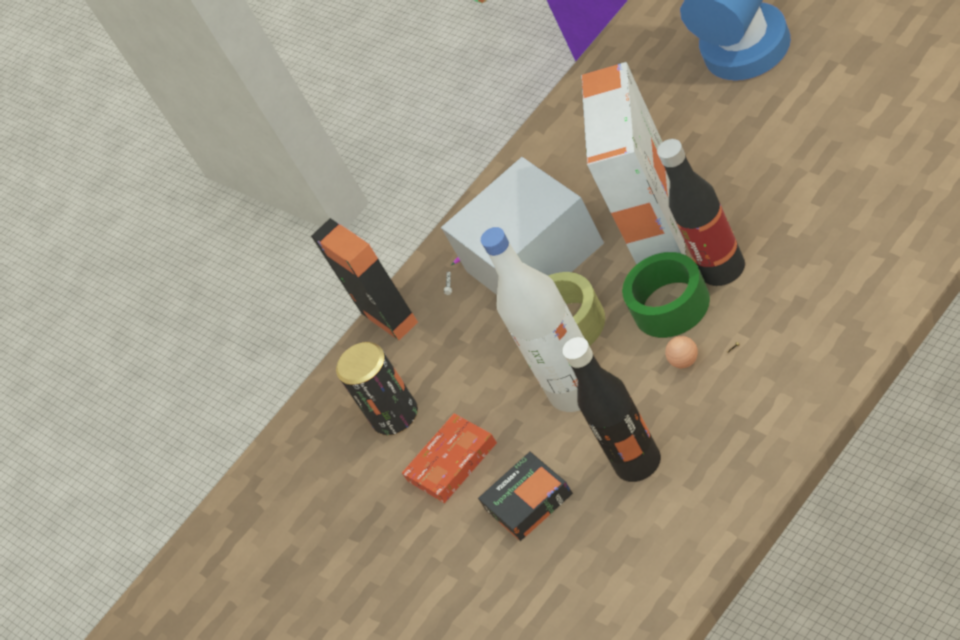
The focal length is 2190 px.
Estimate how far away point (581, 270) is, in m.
2.893
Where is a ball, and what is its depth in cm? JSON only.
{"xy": [681, 352], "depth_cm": 269.6}
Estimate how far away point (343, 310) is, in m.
4.246
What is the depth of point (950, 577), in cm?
338.7
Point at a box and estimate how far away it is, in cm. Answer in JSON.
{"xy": [528, 222], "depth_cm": 284.6}
